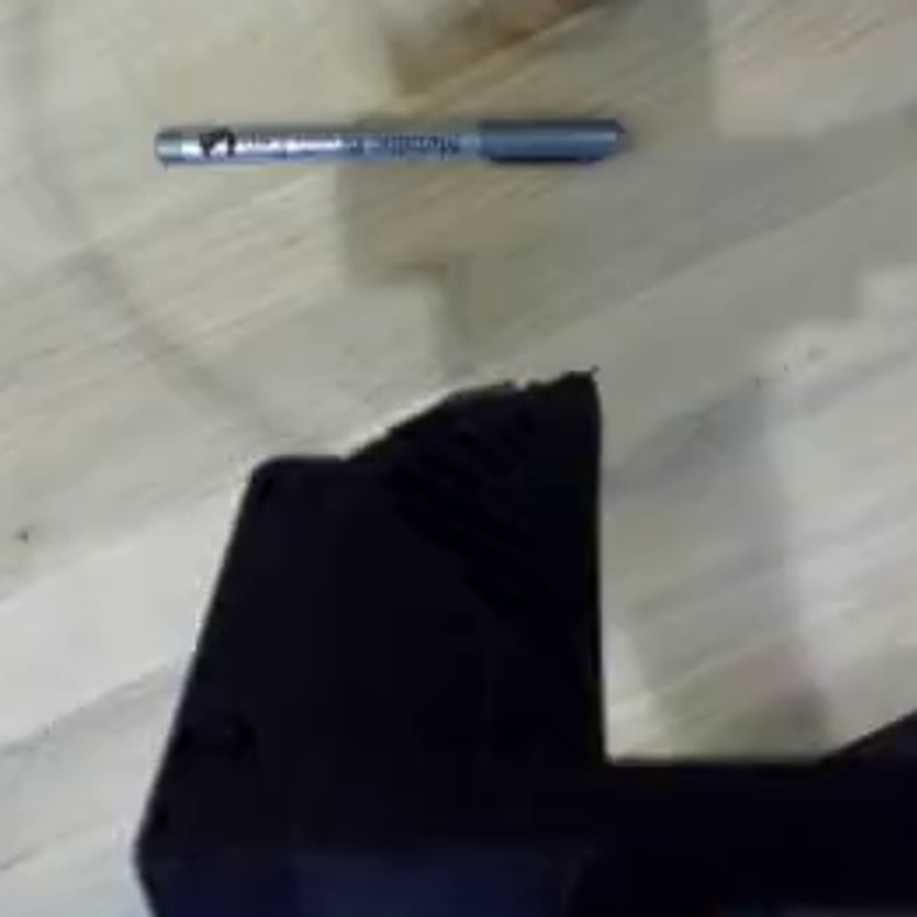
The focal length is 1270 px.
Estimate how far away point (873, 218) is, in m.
0.43
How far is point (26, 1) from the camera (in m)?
0.38
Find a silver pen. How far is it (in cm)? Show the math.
Location: (540, 141)
Endpoints: (155, 145), (624, 140)
Apparent span = sqrt((624 - 155)**2 + (145 - 140)**2) = 469 px
Real span ~ 14.4 cm
Distance = focal length * real span / apparent span = 1270 * 14.4 / 469 = 39.0 cm
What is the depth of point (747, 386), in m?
0.44
